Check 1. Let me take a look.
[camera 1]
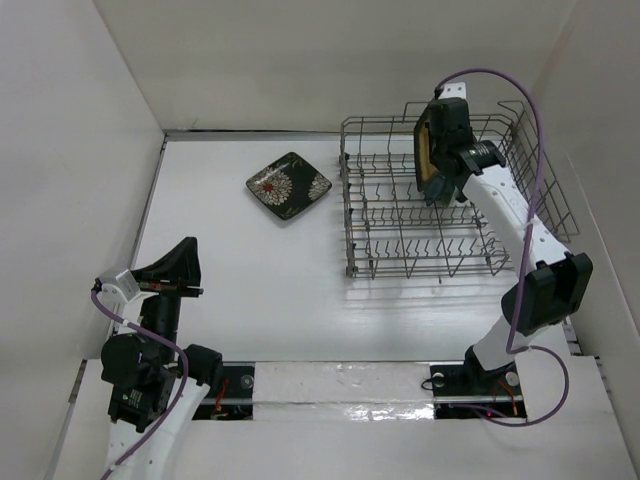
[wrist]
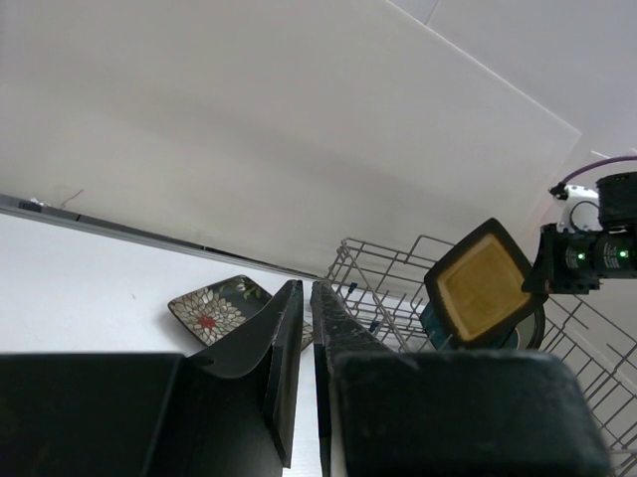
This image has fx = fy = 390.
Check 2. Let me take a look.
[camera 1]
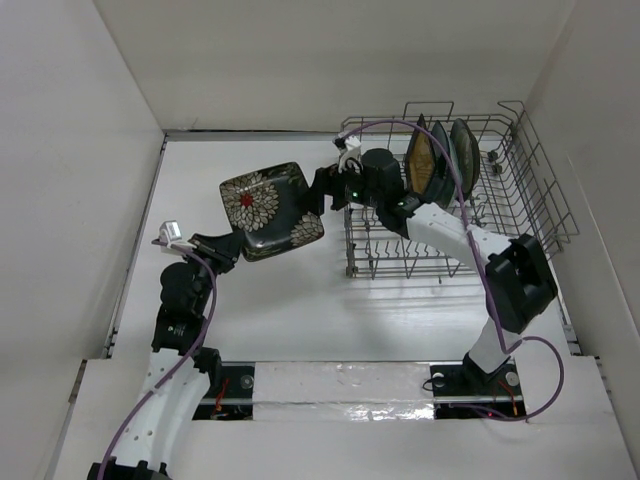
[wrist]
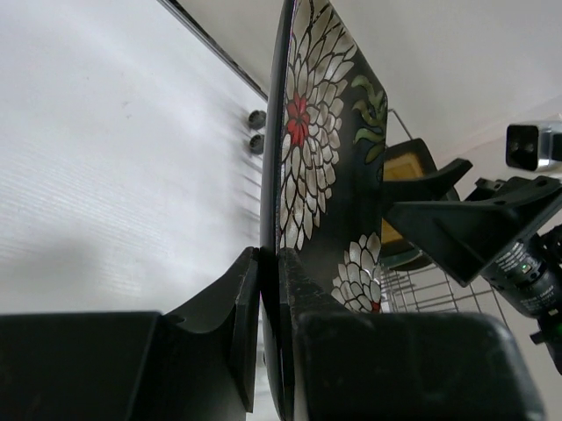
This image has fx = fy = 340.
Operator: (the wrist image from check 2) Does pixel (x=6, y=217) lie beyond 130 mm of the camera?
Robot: yes
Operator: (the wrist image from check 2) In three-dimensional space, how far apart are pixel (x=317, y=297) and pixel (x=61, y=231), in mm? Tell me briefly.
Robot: Close to 266 mm.
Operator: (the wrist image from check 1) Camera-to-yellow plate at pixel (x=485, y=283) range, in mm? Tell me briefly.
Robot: Around 652 mm.
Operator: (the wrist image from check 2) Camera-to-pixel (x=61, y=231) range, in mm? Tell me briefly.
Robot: Roughly 276 mm from the viewpoint.
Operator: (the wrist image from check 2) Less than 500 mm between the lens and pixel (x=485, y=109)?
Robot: no
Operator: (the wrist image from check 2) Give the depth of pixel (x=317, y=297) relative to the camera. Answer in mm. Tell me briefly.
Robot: Somewhere near 89 mm.
